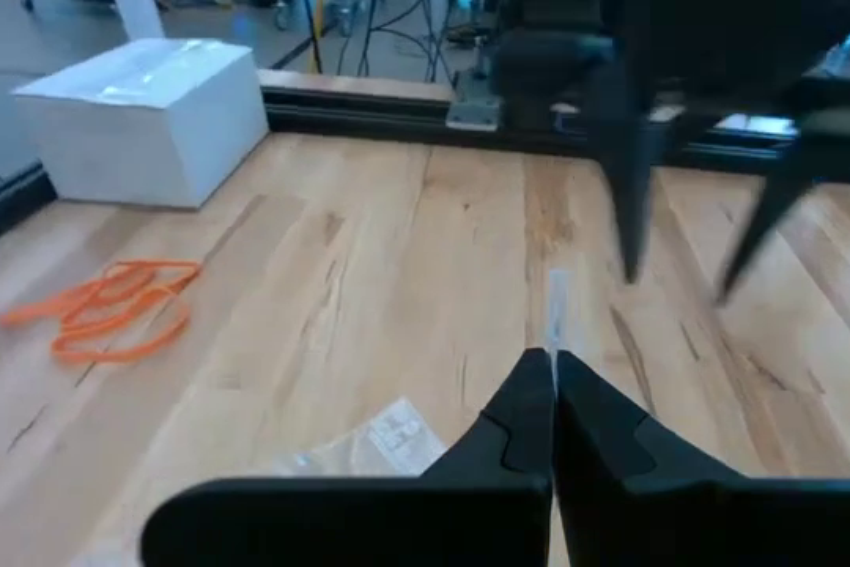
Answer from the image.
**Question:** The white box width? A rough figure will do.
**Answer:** 174 mm.

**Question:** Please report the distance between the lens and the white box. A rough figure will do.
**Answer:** 340 mm.

